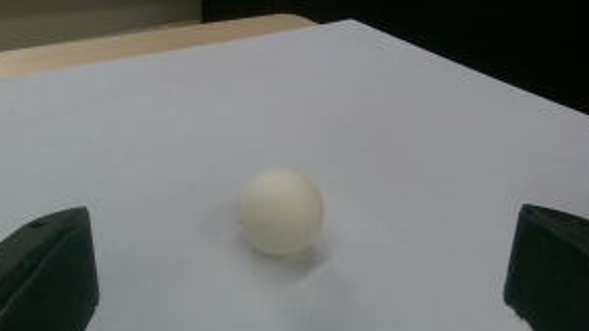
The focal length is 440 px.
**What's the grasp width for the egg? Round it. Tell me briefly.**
My estimate is 0.04 m.

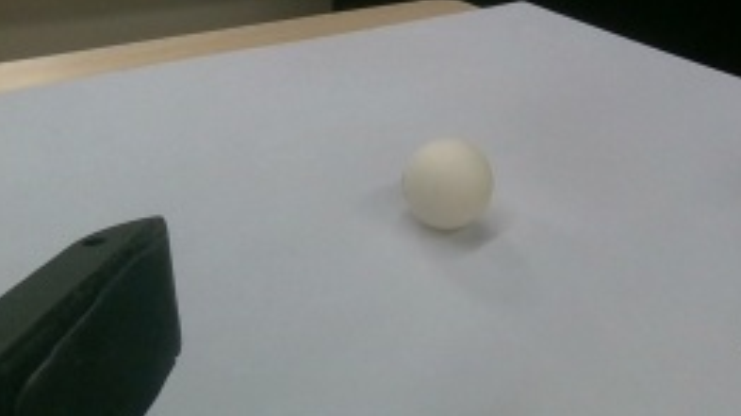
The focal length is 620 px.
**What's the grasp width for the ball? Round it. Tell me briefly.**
My estimate is 0.04 m.

